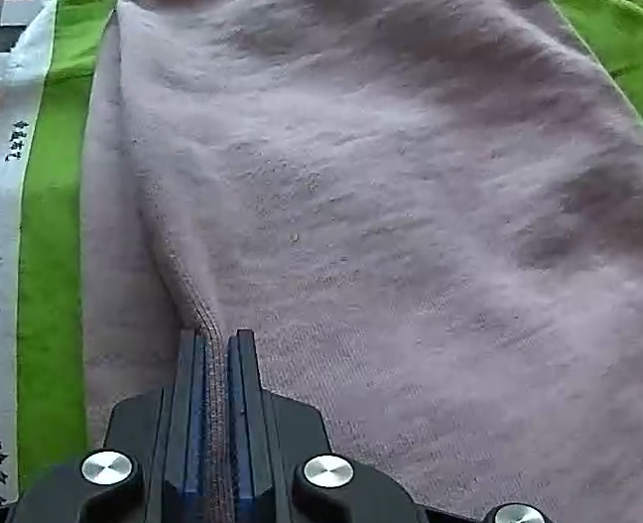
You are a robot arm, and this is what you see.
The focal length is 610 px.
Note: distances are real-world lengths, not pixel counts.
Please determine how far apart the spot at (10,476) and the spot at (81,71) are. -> 5.7 inches
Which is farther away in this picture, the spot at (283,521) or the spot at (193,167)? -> the spot at (193,167)
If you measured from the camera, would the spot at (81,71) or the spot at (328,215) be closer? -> the spot at (328,215)
